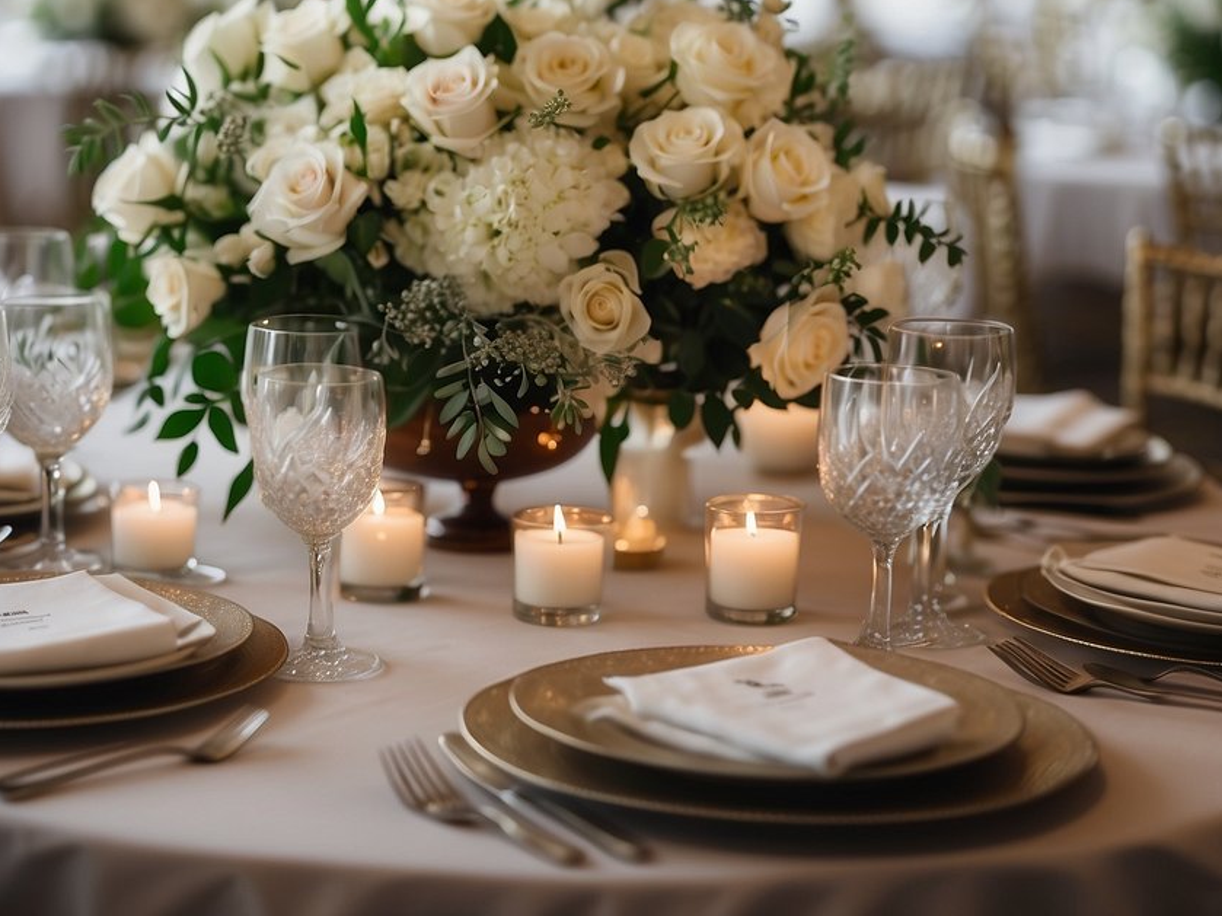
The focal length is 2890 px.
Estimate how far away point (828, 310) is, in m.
1.871
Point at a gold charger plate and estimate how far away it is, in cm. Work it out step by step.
Pixel: (790, 803)
Edge pixels: (462, 730), (1081, 776)
Span in the image = √((1081 − 462)² + (776 − 730)²) = 621 px
Real span ≈ 31.6 cm
Depth = focal length × real span ÷ span in the image = 2890 × 31.6 ÷ 621 = 147.1 cm
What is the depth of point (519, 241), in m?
1.801
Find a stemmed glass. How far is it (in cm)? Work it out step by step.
Pixel: (966, 453)
Edge pixels: (935, 644), (966, 319)
Span in the image = √((966 − 935)² + (644 − 319)²) = 326 px
Real span ≈ 19.7 cm
Depth = focal length × real span ÷ span in the image = 2890 × 19.7 ÷ 326 = 174.6 cm
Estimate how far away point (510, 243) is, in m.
1.801
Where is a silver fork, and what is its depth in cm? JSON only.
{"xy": [1139, 689], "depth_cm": 164.5}
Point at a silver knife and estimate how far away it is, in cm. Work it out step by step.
Pixel: (538, 801)
Edge pixels: (437, 741), (648, 859)
Span in the image = √((648 − 437)² + (859 − 741)²) = 242 px
Real span ≈ 12.3 cm
Depth = focal length × real span ÷ span in the image = 2890 × 12.3 ÷ 242 = 146.9 cm
